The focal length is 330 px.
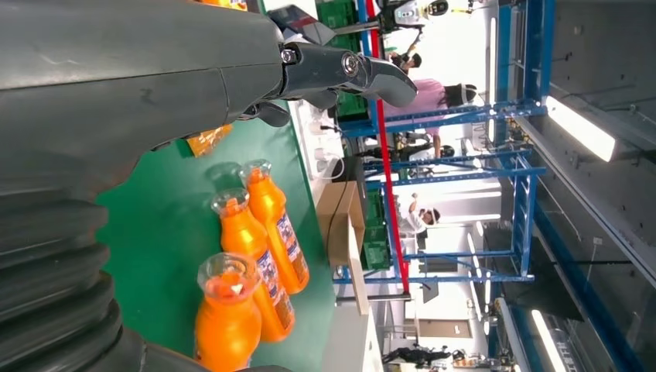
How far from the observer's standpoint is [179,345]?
0.44 m

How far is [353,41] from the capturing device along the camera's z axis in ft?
6.88
